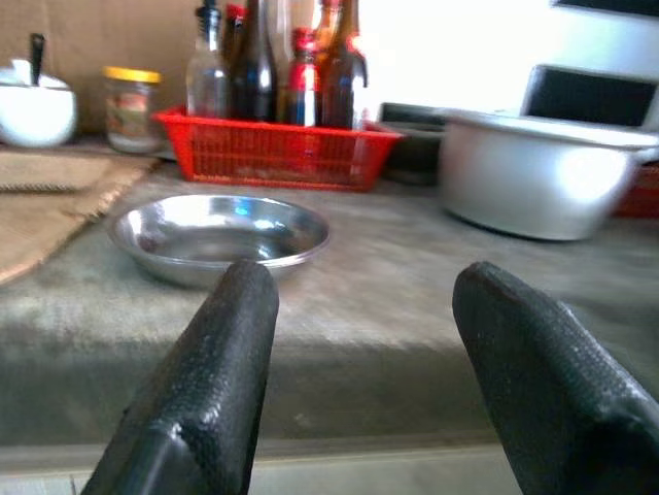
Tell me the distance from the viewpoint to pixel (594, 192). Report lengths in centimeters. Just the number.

43.8

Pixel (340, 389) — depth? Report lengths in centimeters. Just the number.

24.3

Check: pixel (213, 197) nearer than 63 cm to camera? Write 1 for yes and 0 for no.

1

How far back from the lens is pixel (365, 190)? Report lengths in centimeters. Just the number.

58.0

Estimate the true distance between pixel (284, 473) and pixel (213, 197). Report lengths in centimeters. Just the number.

22.5

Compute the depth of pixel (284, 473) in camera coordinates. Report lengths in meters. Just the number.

0.264

